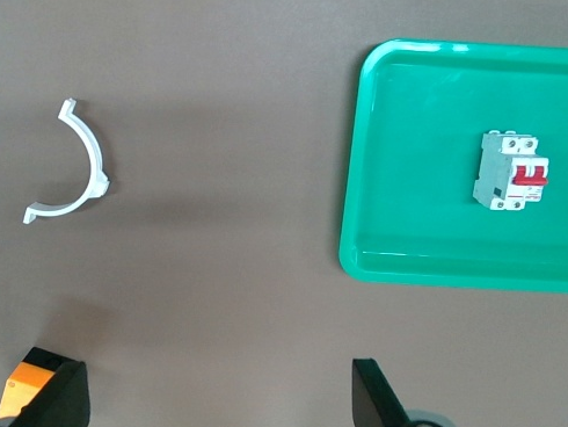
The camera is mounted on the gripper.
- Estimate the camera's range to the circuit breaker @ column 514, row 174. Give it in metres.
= 0.432
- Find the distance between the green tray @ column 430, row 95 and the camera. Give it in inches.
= 18.8
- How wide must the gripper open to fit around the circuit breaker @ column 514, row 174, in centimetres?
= 6.7
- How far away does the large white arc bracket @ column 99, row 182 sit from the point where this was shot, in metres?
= 0.496
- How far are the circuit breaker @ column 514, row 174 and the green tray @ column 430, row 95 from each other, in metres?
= 0.117
